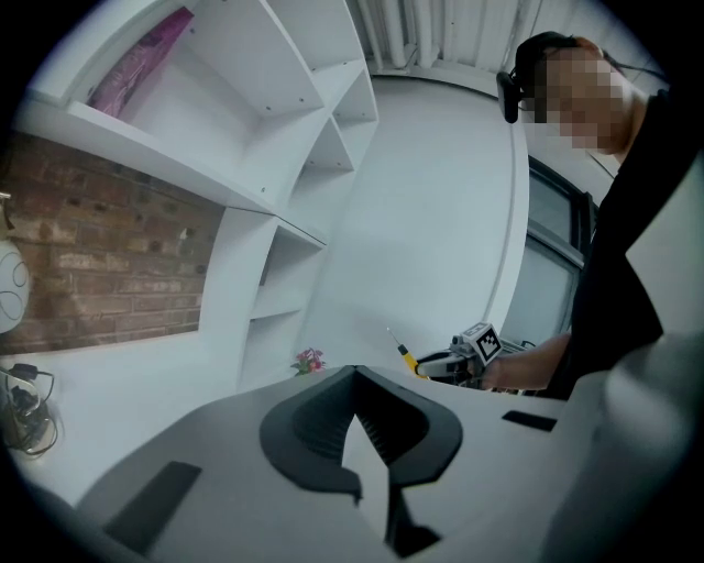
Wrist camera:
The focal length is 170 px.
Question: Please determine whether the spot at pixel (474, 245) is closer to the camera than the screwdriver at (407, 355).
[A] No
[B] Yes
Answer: A

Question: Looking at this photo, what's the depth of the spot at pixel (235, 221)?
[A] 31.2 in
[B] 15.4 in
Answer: B

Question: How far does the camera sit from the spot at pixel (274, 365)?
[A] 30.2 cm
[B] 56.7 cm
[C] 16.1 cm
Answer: B

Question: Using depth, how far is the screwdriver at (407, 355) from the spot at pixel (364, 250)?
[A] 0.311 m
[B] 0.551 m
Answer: B

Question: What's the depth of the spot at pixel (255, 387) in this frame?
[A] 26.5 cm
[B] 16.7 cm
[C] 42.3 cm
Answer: C

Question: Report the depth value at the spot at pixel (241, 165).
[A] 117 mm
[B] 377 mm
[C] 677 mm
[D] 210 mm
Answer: B

